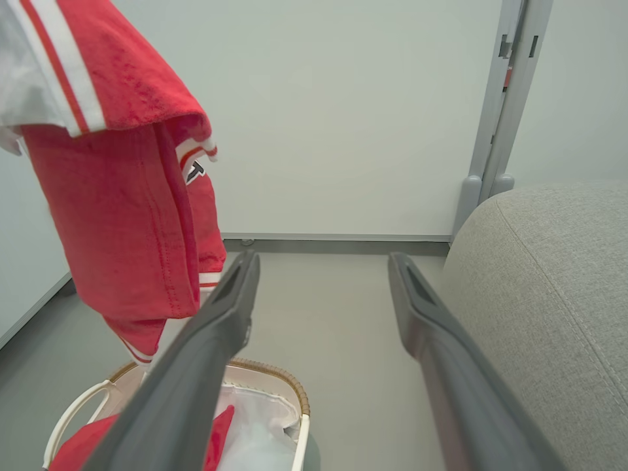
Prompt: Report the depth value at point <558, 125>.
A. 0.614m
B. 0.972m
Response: A. 0.614m

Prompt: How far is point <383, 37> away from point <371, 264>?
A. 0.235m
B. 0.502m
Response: B. 0.502m

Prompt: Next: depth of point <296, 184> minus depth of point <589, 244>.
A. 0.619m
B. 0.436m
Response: B. 0.436m

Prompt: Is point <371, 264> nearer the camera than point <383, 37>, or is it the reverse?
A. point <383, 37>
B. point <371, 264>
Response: A. point <383, 37>

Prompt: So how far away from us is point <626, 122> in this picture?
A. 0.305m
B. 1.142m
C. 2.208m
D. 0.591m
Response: D. 0.591m

